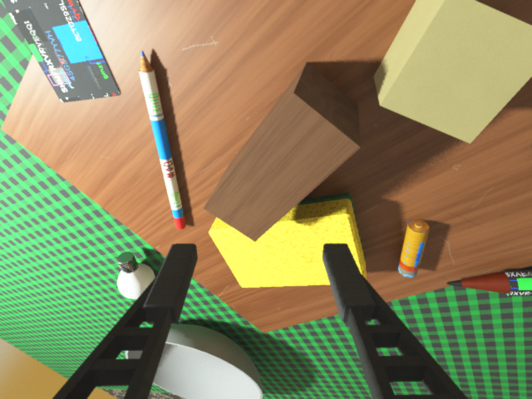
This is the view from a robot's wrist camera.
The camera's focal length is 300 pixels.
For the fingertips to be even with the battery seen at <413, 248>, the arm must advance 0.083 m.
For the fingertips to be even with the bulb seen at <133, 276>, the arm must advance 0.151 m.
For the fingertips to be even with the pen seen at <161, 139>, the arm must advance 0.118 m.
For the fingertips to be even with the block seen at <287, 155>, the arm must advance 0.048 m.
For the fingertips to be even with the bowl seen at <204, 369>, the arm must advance 0.207 m.
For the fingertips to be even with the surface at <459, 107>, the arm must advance 0.034 m.
